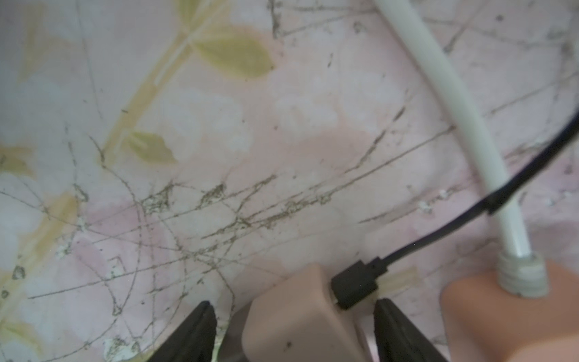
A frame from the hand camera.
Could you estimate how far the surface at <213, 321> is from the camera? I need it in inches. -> about 3.7 inches
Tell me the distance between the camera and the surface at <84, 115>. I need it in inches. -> about 3.7 inches
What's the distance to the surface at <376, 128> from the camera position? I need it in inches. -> about 3.4 inches
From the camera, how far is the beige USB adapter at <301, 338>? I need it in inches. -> about 3.0 inches
